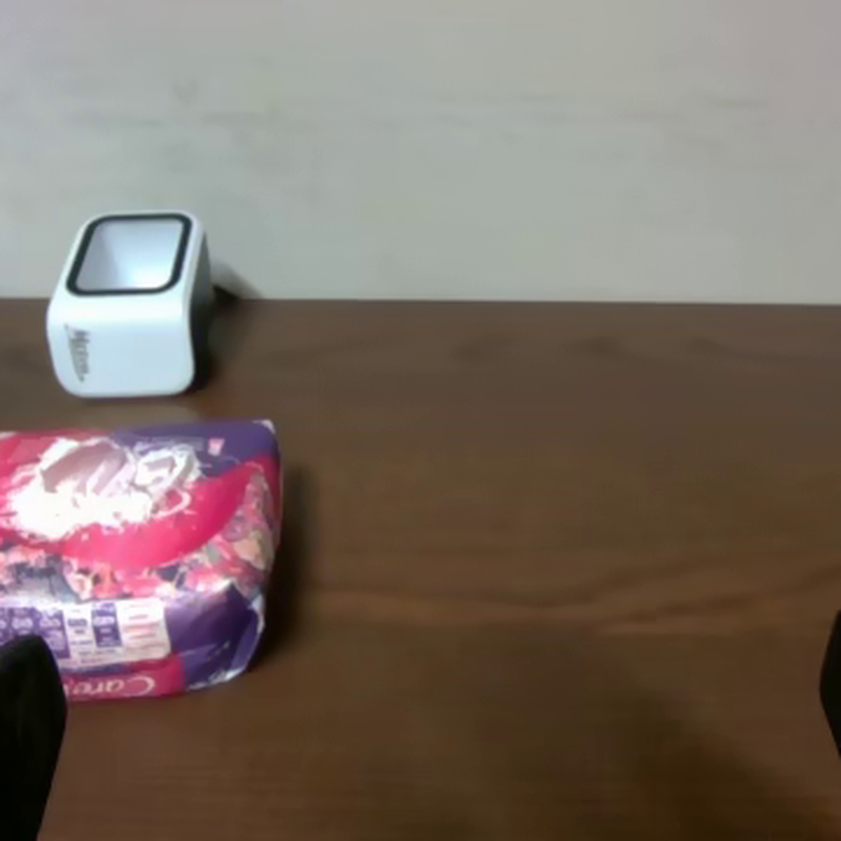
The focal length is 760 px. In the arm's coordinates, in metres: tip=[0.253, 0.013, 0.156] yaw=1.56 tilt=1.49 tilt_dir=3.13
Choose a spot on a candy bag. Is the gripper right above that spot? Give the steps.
Candy bag: pixel (106, 561)
Spot straight below the gripper: below the picture
Offset right in the picture ≈ -0.116 m
Offset up in the picture ≈ 0.145 m
Picture right, in the arm's axes = (cos(yaw), sin(yaw)) = (cos(1.56), sin(1.56)) = (0.011, 1.000)
Picture up, in the arm's axes = (-sin(yaw), cos(yaw)) = (-1.000, 0.011)
Move = offset right * picture right + offset up * picture up = -0.116 * (0.011, 1.000) + 0.145 * (-1.000, 0.011) = (-0.146, -0.114) m
Target = tip + move = (0.253, 0.013) + (-0.146, -0.114) = (0.107, -0.101) m
Distance to move = sqrt((-0.146)^2 + (-0.114)^2) = 0.185 m
Lined up (within 0.02 m)? 0.185 >= 0.02, so no
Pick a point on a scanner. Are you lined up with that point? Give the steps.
Scanner: pixel (127, 304)
Spot straight below the gripper: below the picture
Offset right in the picture ≈ -0.181 m
Offset up in the picture ≈ 0.362 m
Picture right, in the arm's axes = (cos(yaw), sin(yaw)) = (cos(1.56), sin(1.56)) = (0.011, 1.000)
Picture up, in the arm's axes = (-sin(yaw), cos(yaw)) = (-1.000, 0.011)
Move = offset right * picture right + offset up * picture up = -0.181 * (0.011, 1.000) + 0.362 * (-1.000, 0.011) = (-0.364, -0.177) m
Target = tip + move = (0.253, 0.013) + (-0.364, -0.177) = (-0.111, -0.164) m
Distance to move = sqrt((-0.364)^2 + (-0.177)^2) = 0.405 m
Lined up (within 0.02 m)? 0.405 >= 0.02, so no
